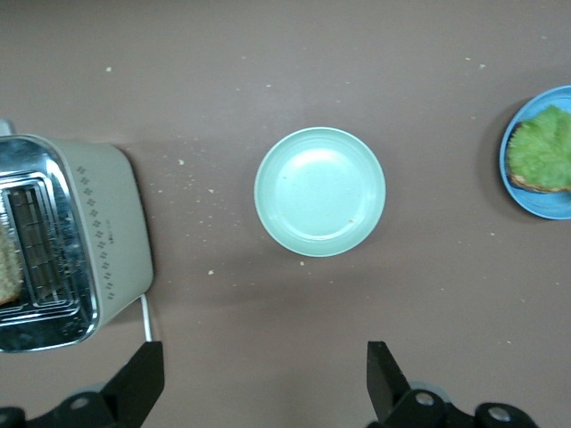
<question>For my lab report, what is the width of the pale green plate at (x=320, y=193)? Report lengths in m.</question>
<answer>0.202 m</answer>
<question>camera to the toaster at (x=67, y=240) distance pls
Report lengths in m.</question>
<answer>0.382 m</answer>
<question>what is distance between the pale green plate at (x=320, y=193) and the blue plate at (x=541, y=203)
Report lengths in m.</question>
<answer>0.346 m</answer>
